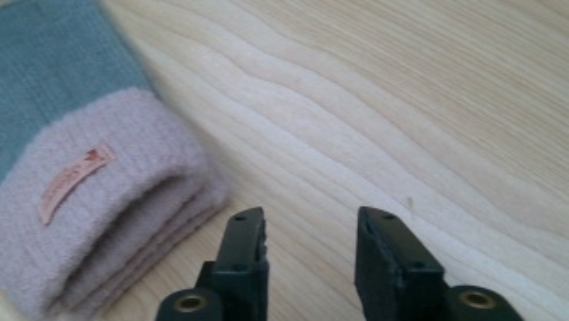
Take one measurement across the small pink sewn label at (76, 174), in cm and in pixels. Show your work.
Physical span ~ 2.9 cm
Opposite edges: (39, 212), (104, 147)
Apparent span = sqrt((104 - 39)**2 + (212 - 147)**2) = 92 px
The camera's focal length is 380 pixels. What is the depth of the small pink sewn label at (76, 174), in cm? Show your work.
Distance = focal length * physical span / apparent span = 380 * 2.9 / 92 = 12.0 cm
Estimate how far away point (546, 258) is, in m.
0.14
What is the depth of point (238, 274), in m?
0.07
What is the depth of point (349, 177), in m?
0.16
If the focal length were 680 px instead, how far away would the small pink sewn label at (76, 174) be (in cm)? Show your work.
Distance = focal length * physical span / apparent span = 680 * 2.9 / 92 = 21.4 cm
